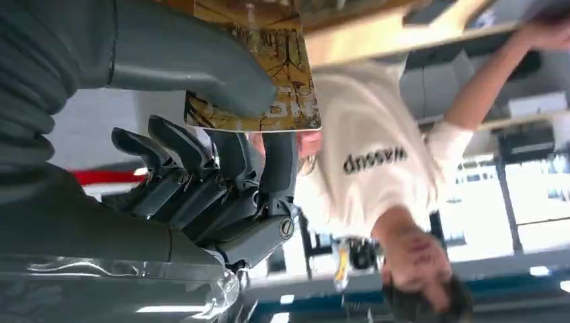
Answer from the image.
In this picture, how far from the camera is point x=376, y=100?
78.2 cm
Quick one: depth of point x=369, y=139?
77.2 cm
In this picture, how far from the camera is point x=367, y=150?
77.0 cm
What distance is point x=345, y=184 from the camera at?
77.1 cm
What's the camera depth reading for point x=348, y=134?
77.6 cm
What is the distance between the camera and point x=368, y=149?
77.0 cm
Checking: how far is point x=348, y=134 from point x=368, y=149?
6.3 cm
